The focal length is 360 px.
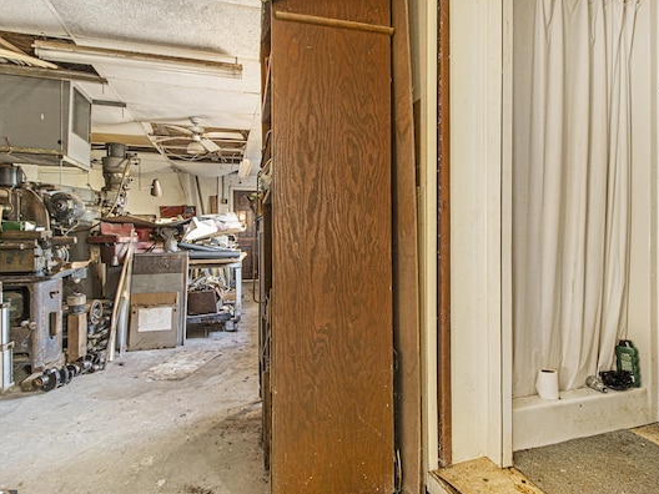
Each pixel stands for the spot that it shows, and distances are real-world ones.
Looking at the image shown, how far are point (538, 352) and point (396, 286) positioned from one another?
2.27ft

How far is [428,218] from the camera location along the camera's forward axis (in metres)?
1.33

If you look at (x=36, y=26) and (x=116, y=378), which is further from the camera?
(x=116, y=378)

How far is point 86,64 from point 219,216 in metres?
2.17

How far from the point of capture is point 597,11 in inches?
62.4

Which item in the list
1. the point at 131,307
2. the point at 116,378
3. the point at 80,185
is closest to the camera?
the point at 116,378

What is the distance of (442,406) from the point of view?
4.33 feet

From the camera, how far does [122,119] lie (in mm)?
4146

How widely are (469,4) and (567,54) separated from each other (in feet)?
1.90

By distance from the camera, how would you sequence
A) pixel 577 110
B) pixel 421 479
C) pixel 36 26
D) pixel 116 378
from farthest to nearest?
pixel 116 378
pixel 36 26
pixel 577 110
pixel 421 479

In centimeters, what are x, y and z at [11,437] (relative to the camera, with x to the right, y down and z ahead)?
(-182, 109, 211)

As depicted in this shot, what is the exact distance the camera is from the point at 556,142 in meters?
1.51

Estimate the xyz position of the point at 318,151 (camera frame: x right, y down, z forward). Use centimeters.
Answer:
(-4, -35, 135)

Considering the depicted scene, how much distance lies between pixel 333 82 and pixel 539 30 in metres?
0.93

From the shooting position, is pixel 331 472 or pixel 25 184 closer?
pixel 331 472

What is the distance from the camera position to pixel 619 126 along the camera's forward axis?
5.28 ft

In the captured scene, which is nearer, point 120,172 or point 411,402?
point 411,402

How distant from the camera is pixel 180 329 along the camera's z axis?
3849mm

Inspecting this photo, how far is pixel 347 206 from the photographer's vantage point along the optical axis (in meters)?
1.37

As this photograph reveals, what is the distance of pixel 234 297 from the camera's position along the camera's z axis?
5067mm

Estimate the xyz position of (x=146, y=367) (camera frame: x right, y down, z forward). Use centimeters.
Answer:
(-162, 107, 324)

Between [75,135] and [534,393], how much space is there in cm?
387

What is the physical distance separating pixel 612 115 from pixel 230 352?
3450 millimetres
